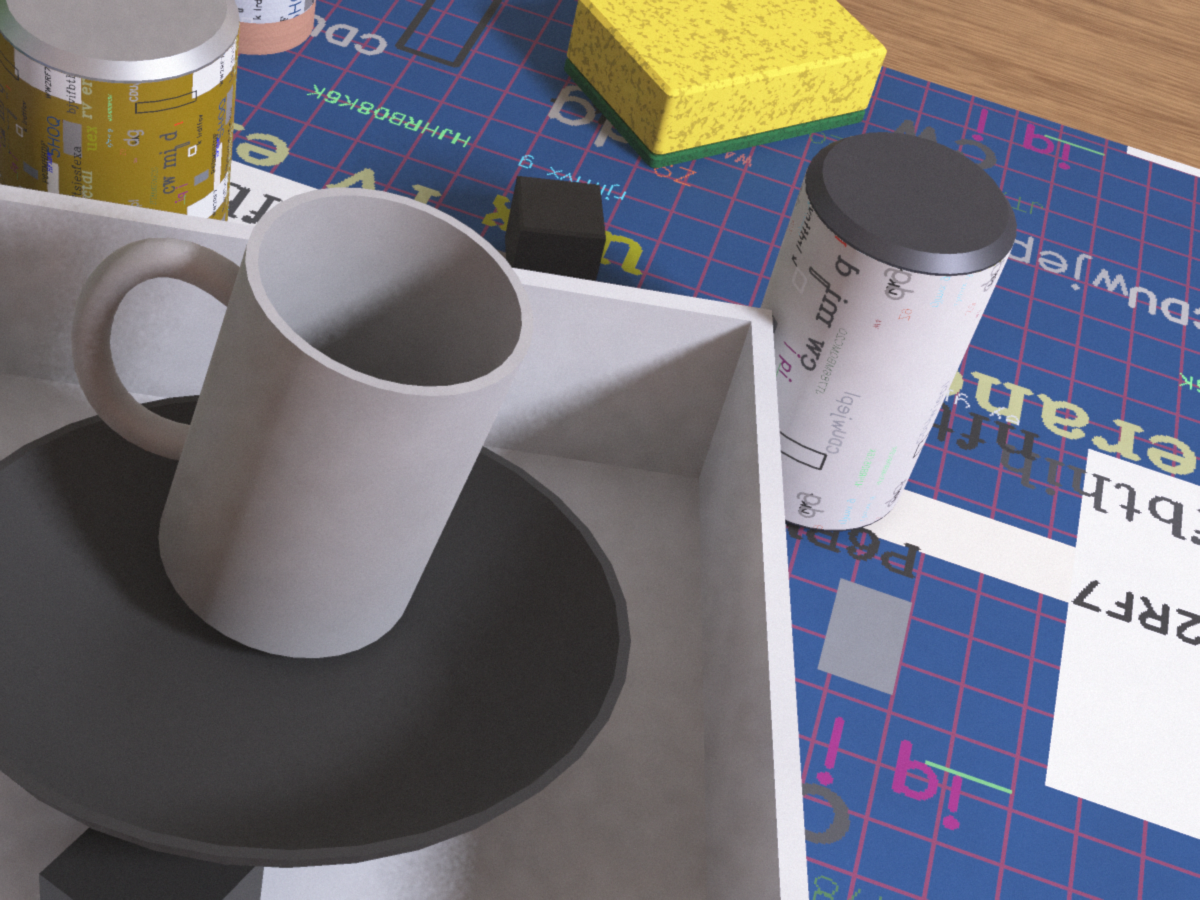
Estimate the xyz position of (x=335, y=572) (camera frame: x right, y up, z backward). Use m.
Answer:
(-0.067, -0.031, -0.471)

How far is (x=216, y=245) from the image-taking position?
559 mm

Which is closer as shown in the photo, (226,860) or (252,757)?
(226,860)

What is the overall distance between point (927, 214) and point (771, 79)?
8.32 inches

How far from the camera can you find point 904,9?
2291 mm

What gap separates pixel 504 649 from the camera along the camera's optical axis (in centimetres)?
50.9

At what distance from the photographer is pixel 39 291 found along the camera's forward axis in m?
0.57

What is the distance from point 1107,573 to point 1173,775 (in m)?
0.08

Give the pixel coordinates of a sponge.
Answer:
[721,71]

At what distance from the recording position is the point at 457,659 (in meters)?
0.51

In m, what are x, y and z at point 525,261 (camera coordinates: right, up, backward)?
(-0.027, 0.068, -0.667)

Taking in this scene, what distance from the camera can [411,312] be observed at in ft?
1.63

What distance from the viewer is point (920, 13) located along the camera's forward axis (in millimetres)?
2292

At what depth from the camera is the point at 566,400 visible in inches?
23.69

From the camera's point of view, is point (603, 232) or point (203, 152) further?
point (603, 232)

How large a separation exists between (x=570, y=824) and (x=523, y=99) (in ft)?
1.14

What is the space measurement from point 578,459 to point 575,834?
0.15m

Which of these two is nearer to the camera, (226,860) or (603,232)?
(226,860)
